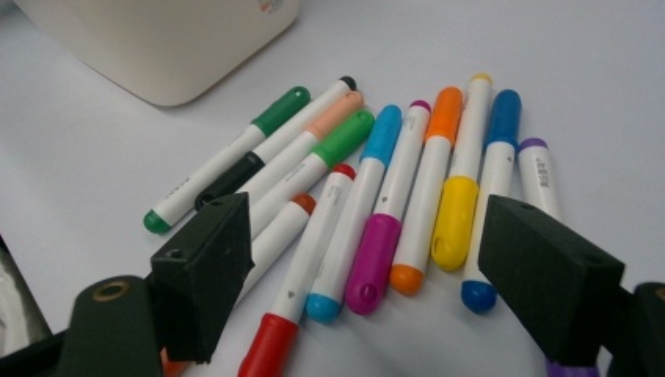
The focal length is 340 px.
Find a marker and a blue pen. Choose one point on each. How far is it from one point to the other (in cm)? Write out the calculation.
Marker: pixel (171, 208), depth ≈ 20.0 cm
Blue pen: pixel (327, 294), depth ≈ 15.4 cm
Gap in the image plane ≈ 9.9 cm
Depth gap = 20.0 - 15.4 = 4.6 cm
Total distance = sqrt(gap in the image plane^2 + depth gap^2) = sqrt(9.9^2 + 4.6^2) = 10.9 cm
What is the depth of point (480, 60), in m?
0.248
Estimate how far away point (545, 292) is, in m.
0.072
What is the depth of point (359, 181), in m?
0.187
